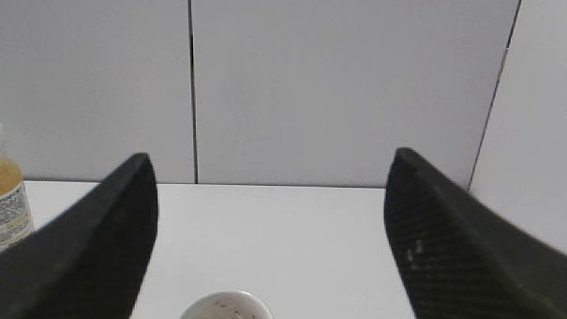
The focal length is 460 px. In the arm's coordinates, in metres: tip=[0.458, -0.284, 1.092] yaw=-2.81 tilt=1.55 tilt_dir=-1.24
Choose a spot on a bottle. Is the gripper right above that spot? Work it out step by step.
Bottle: pixel (6, 223)
Where the gripper would land: below the picture
Error right in the picture ≈ -0.262 m
Error up in the picture ≈ 0.262 m
Picture right, in the arm's axes = (cos(yaw), sin(yaw)) = (cos(-2.81), sin(-2.81)) = (-0.946, -0.326)
Picture up, in the arm's axes = (-sin(yaw), cos(yaw)) = (0.326, -0.946)
Move = error right × picture right + error up × picture up = -0.262 × (-0.946, -0.326) + 0.262 × (0.326, -0.946) = (0.333, -0.162) m
Goal = tip + move = (0.458, -0.284) + (0.333, -0.162) = (0.791, -0.446) m
Length of the move = √(0.333² + (-0.162)²) = 0.370 m
Lined up (within 0.02 m)? 0.370 ≥ 0.02, so no
